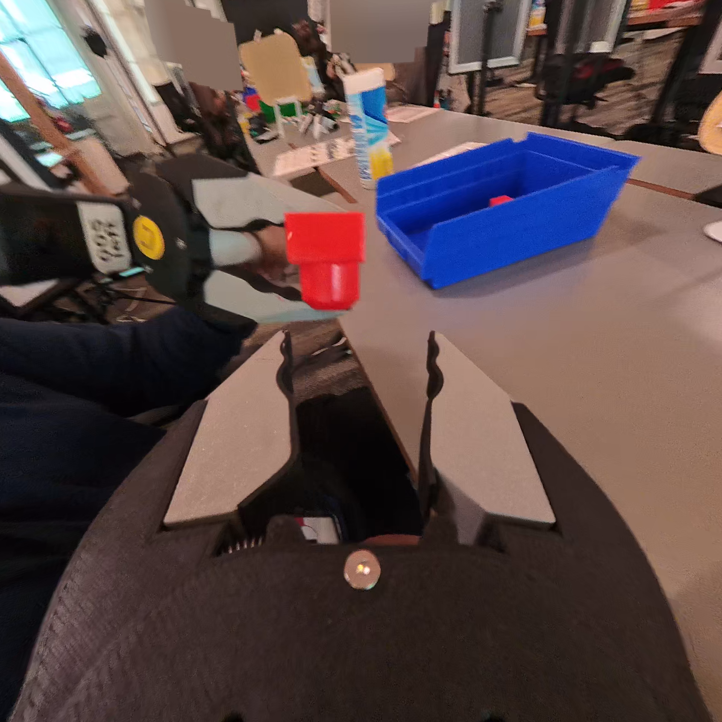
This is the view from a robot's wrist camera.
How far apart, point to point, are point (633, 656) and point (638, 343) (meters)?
0.377 m
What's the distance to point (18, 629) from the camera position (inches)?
Its depth is about 7.2 in.
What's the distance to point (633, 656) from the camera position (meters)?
0.044 m or so.
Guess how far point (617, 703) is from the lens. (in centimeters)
About 3.8 cm.
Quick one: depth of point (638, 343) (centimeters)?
Estimated at 31.8 cm.
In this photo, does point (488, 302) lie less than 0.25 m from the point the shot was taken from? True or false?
False
